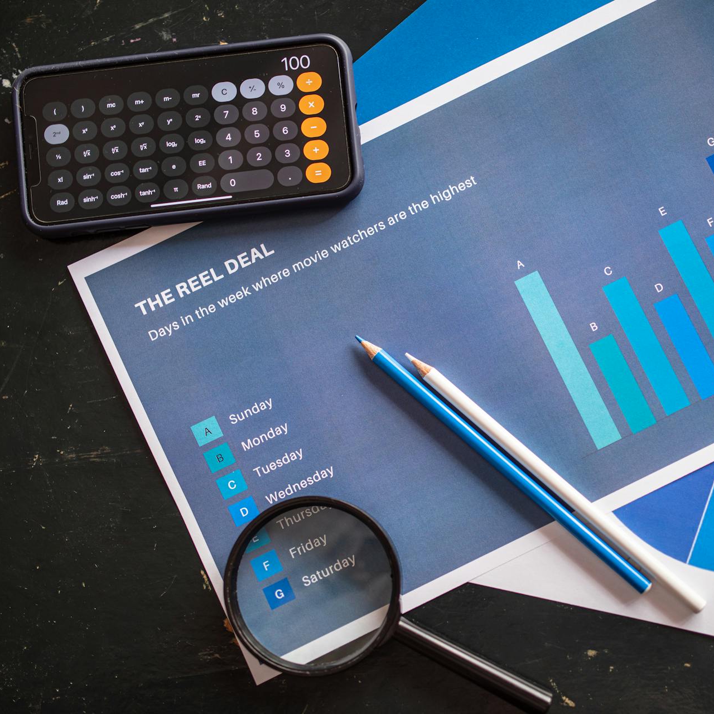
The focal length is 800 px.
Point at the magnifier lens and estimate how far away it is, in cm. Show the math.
Pixel: (312, 590)
Edges: (278, 665), (348, 513)
Apparent span = √((348 - 278)² + (665 - 513)²) = 167 px
True span ≈ 7.4 cm
Distance from the camera = focal length · true span / apparent span = 800 · 7.4 / 167 = 35.4 cm
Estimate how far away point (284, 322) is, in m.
0.363
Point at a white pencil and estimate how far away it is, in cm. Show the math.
Pixel: (563, 487)
Edges: (406, 355), (702, 607)
Apparent span = √((702 - 406)² + (607 - 355)²) = 389 px
True span ≈ 17.0 cm
Distance from the camera = focal length · true span / apparent span = 800 · 17.0 / 389 = 35.0 cm
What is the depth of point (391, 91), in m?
0.364
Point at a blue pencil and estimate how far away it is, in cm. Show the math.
Pixel: (503, 466)
Edges: (358, 337), (647, 588)
Apparent span = √((647 - 358)² + (588 - 337)²) = 383 px
True span ≈ 16.8 cm
Distance from the camera = focal length · true span / apparent span = 800 · 16.8 / 383 = 35.1 cm
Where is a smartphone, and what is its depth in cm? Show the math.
Pixel: (186, 134)
Edges: (19, 157), (353, 115)
Apparent span = √((353 - 19)² + (157 - 115)²) = 337 px
True span ≈ 15.0 cm
Distance from the camera = focal length · true span / apparent span = 800 · 15.0 / 337 = 35.6 cm
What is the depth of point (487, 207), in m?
0.364
